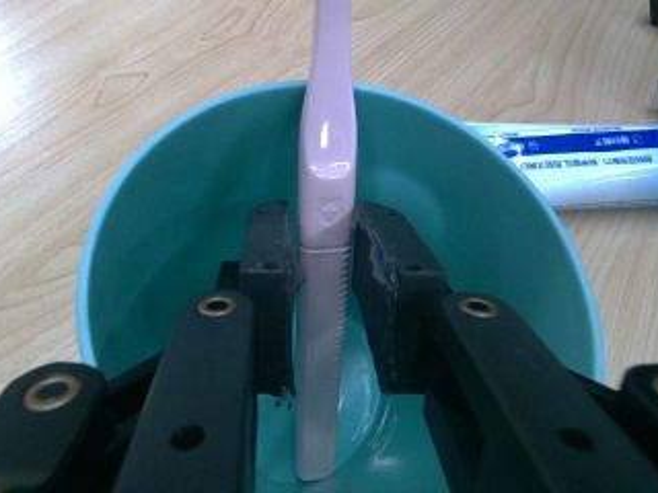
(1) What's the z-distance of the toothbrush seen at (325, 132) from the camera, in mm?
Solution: Roughly 86 mm.
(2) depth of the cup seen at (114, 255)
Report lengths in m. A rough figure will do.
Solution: Roughly 0.07 m.
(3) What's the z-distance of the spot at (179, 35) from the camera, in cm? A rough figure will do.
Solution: Roughly 23 cm.
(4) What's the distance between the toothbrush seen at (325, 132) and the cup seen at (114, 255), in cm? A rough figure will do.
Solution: Roughly 4 cm.
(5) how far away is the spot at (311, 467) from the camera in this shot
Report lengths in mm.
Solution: Roughly 125 mm.
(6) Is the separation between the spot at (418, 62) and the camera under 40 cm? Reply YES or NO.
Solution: YES.
